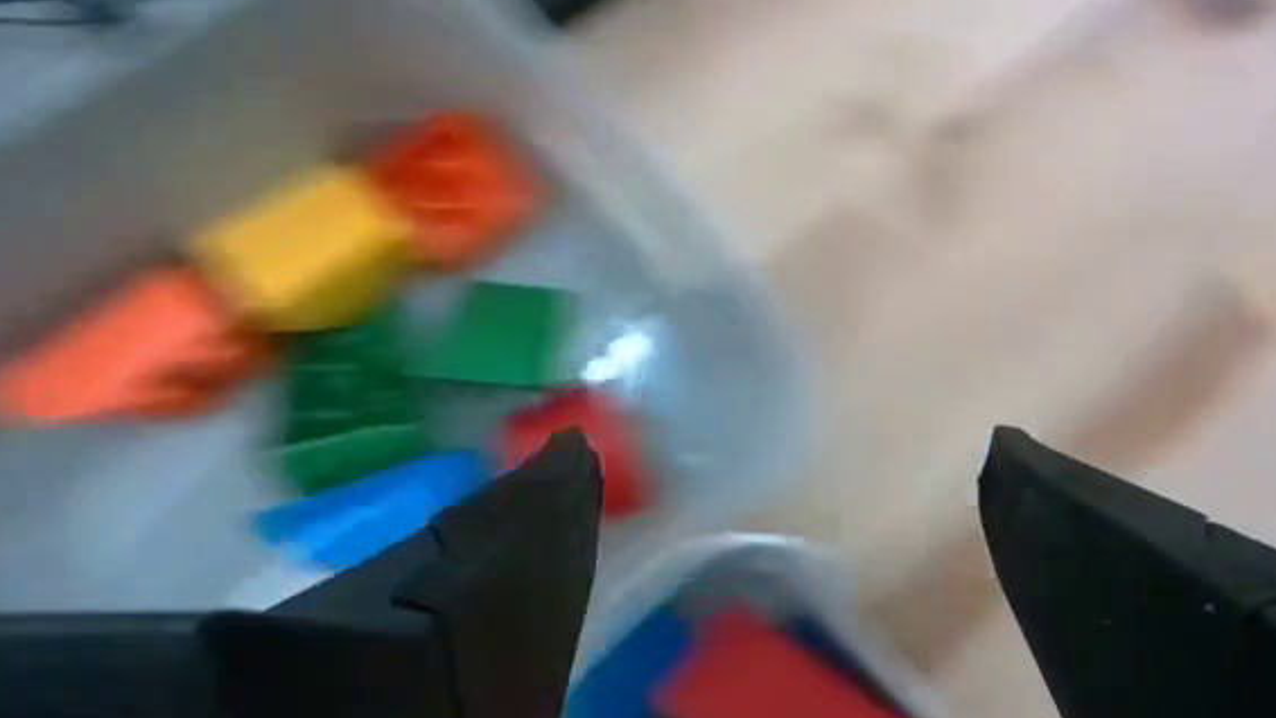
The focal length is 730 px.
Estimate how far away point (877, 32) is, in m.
0.246
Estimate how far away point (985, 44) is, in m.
0.252
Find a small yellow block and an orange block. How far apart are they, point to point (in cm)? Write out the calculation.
Small yellow block: at (303, 256), depth ≈ 17.9 cm
Orange block: at (150, 357), depth ≈ 16.6 cm
Gap in the image plane ≈ 3.8 cm
Depth gap = 17.9 - 16.6 = 1.3 cm
Straight-line distance = √(gap in the image plane² + depth gap²) = √(3.8² + 1.3²) = 4.0 cm
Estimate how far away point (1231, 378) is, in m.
0.247
